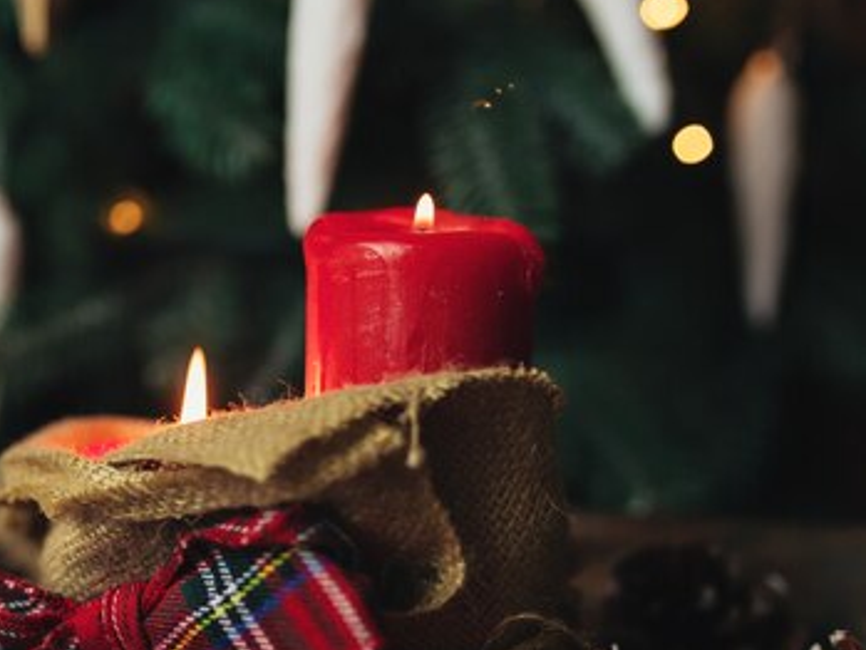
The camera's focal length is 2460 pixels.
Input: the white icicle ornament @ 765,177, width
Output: 1.1 in.
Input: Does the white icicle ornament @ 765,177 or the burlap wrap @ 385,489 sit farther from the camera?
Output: The white icicle ornament.
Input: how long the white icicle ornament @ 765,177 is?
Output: 4.8 in.
